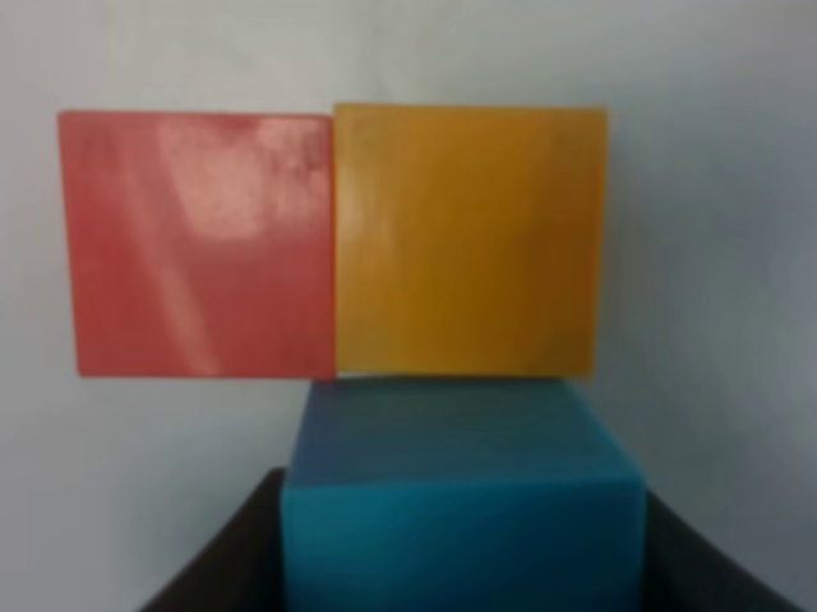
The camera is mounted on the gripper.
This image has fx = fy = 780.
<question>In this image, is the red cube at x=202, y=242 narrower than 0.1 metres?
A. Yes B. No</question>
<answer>A</answer>
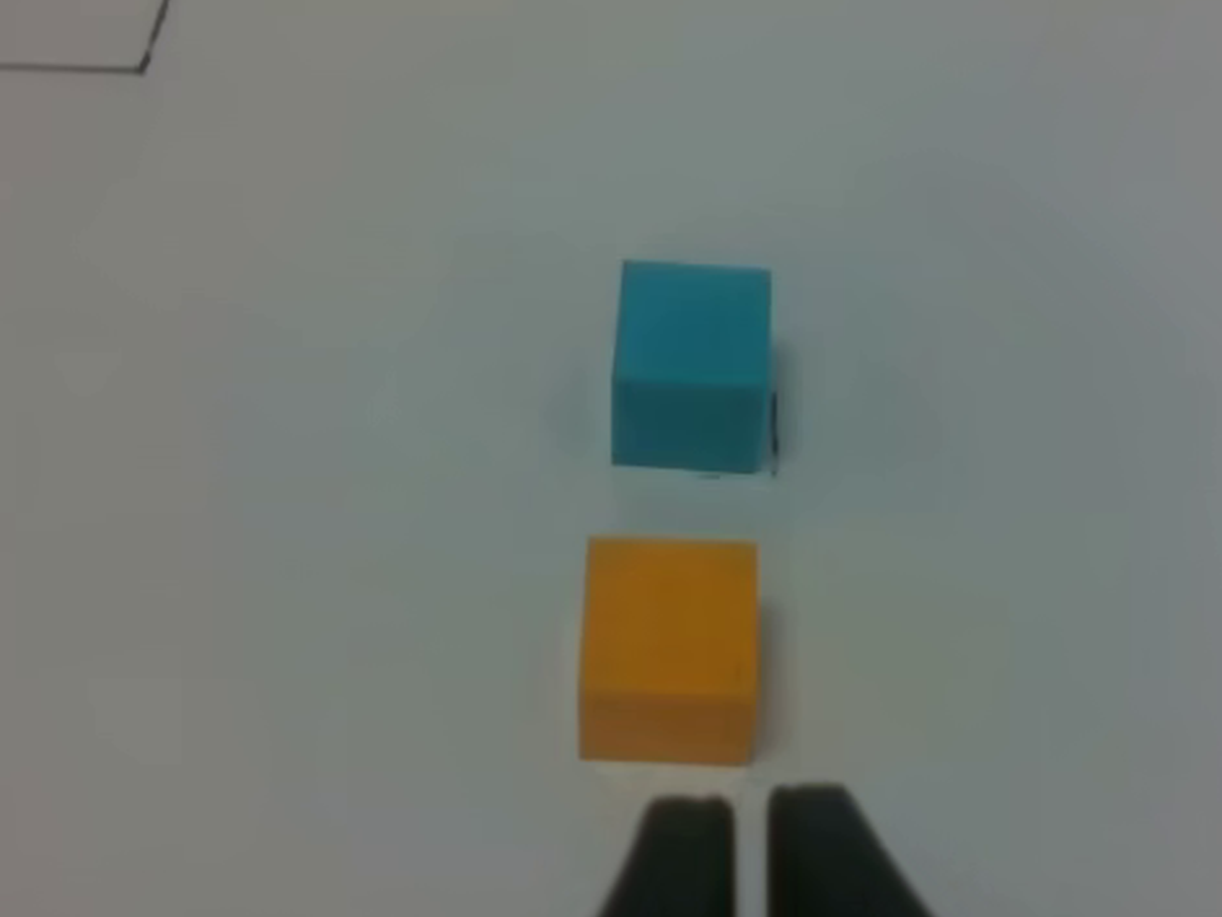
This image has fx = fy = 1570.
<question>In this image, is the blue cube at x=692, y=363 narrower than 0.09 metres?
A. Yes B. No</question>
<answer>A</answer>
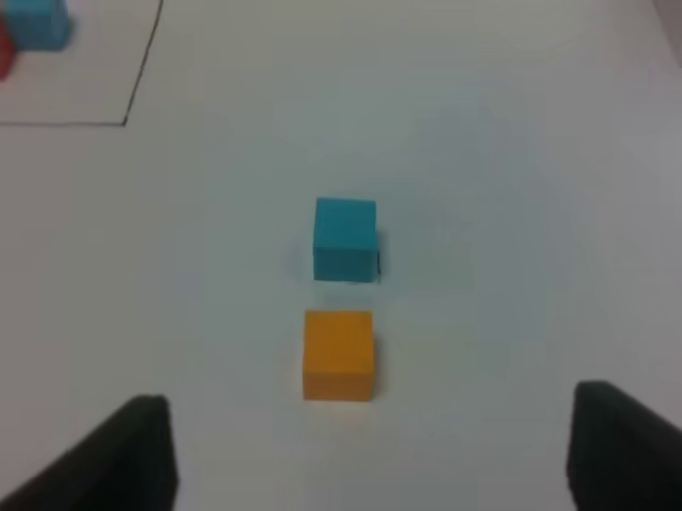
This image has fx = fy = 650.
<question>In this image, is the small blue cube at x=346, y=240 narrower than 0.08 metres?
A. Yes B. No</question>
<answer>A</answer>
